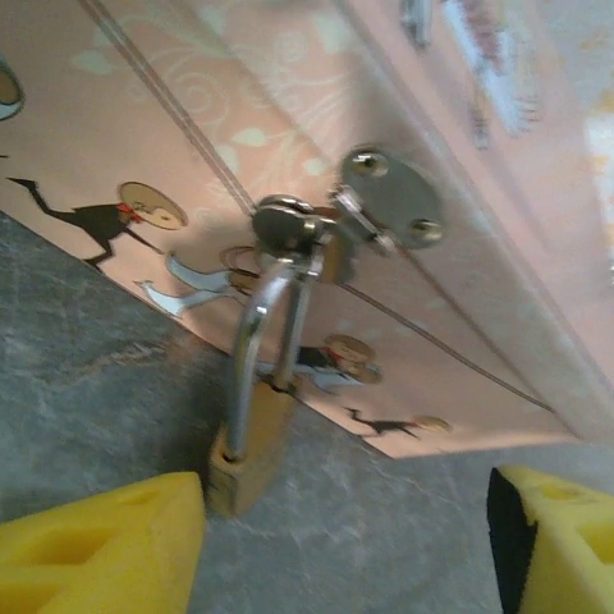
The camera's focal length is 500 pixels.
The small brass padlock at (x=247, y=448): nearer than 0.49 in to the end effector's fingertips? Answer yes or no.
No
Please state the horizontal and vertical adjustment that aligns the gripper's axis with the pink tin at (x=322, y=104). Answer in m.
Left by 0.004 m, up by 0.067 m
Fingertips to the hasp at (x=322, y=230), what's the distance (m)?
0.049 m
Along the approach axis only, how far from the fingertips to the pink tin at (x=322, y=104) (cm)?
0.5 cm
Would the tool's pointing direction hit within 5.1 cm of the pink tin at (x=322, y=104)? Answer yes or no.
No
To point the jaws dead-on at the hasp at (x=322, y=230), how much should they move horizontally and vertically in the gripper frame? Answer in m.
Left by 0.004 m, up by 0.046 m
